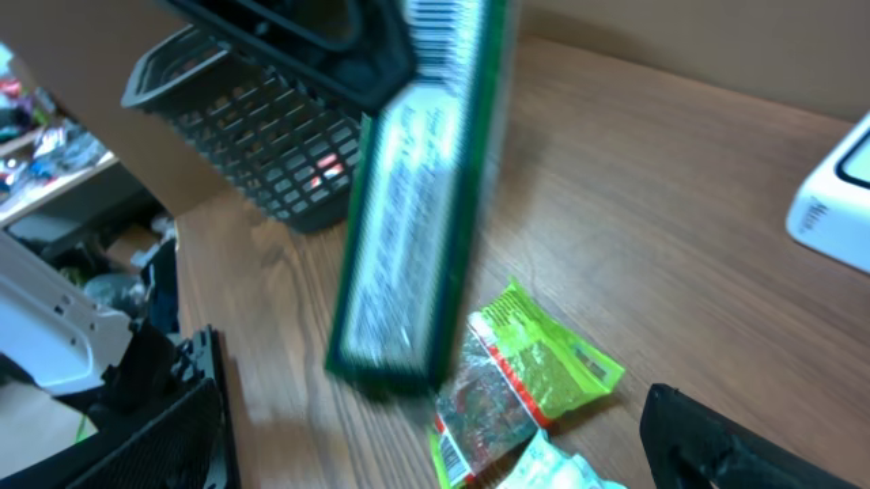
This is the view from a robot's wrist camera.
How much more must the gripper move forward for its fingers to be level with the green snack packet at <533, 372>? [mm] 223 mm.
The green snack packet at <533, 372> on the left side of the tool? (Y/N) N.
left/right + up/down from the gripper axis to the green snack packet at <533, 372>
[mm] 86 mm right / 184 mm down.
